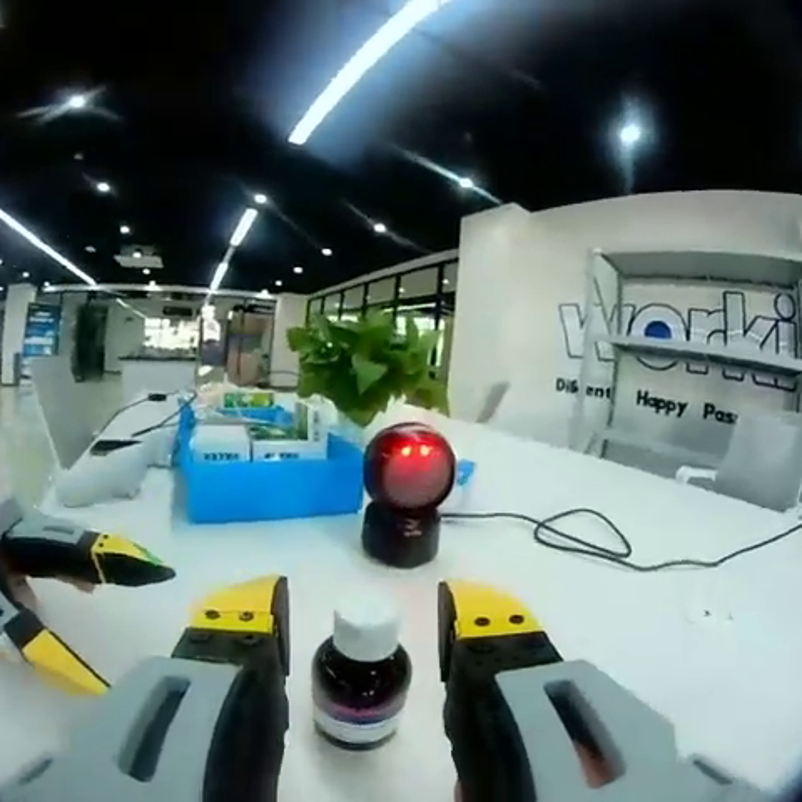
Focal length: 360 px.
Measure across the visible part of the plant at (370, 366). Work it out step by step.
True size: about 27.7 cm
Endpoints: (300, 377), (430, 358)
Size in the image = sqrt((430 - 300)^2 + (377 - 358)^2) = 131 px
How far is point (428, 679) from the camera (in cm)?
18.3
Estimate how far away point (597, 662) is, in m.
0.177
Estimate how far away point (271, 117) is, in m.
1.911
